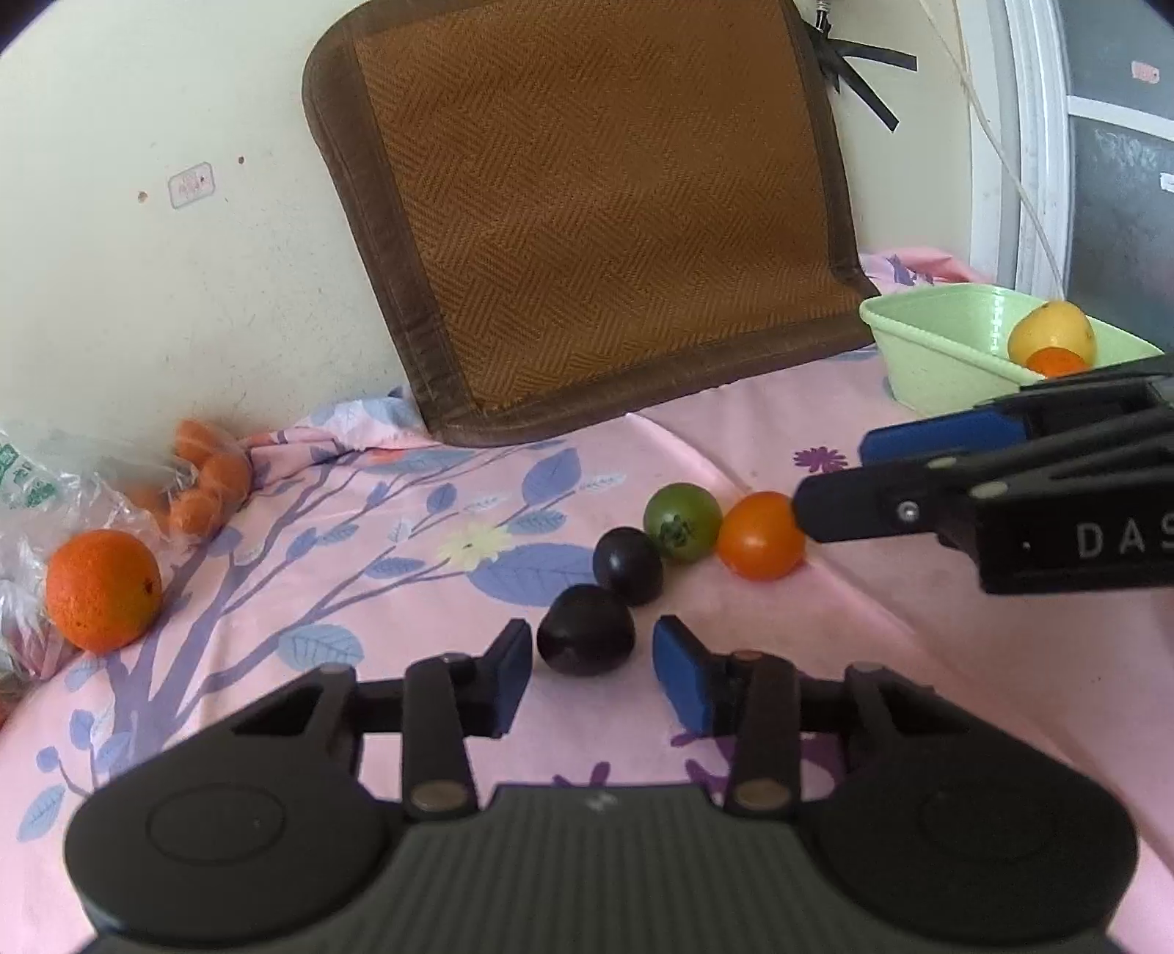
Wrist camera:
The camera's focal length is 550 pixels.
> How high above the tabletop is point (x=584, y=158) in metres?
0.150 m
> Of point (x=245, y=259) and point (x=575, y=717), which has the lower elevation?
Point (x=575, y=717)
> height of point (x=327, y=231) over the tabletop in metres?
0.142 m
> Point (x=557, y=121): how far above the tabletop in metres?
0.179 m
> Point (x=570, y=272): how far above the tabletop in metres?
0.071 m
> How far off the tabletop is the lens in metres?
0.131 m
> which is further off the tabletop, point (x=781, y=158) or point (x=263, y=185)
Point (x=263, y=185)
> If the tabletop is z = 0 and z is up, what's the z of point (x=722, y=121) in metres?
0.171 m
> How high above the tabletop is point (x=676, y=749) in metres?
0.000 m
